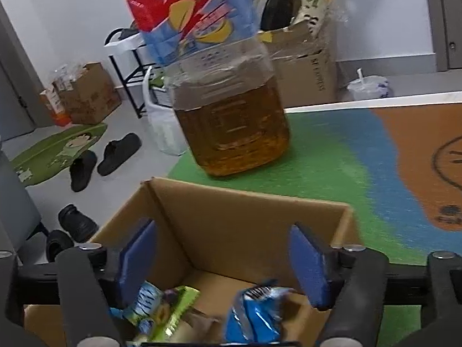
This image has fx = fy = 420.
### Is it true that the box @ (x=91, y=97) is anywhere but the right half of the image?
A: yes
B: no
A

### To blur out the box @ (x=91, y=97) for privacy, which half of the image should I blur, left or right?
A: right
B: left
B

